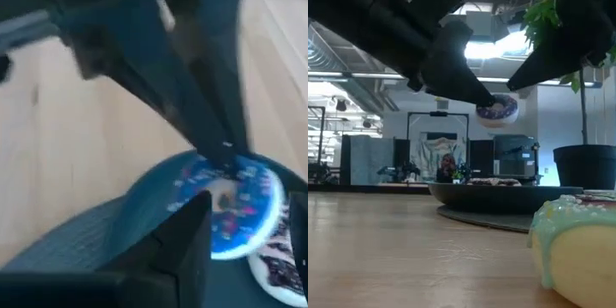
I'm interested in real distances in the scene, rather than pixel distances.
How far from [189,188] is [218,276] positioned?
0.120 meters

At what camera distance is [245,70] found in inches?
15.24

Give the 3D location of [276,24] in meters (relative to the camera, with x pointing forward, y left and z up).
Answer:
(0.466, -0.180, 0.193)

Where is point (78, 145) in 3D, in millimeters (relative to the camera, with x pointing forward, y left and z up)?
(279, 57, 6)

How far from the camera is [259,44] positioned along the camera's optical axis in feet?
1.398

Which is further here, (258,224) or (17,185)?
(17,185)

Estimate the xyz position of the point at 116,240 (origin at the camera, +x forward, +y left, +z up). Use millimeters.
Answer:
(215, 22, -54)

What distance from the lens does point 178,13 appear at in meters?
0.130

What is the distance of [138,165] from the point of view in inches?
10.98

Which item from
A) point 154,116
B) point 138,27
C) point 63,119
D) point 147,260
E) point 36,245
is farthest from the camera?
point 154,116

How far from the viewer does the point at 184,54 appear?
0.139 metres

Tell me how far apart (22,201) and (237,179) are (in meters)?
0.167

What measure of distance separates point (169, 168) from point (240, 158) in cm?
12.1

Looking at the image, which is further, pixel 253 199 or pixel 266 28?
pixel 266 28

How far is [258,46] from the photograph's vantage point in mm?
424

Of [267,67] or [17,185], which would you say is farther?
[267,67]

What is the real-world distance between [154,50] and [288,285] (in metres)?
0.179

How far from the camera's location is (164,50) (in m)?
0.120

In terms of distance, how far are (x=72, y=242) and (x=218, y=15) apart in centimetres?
17.3

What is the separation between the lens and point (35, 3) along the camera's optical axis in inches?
4.46

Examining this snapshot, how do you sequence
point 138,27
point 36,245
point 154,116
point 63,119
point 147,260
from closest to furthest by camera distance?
point 147,260
point 138,27
point 36,245
point 63,119
point 154,116

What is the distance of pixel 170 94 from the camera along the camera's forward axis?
4.87 inches
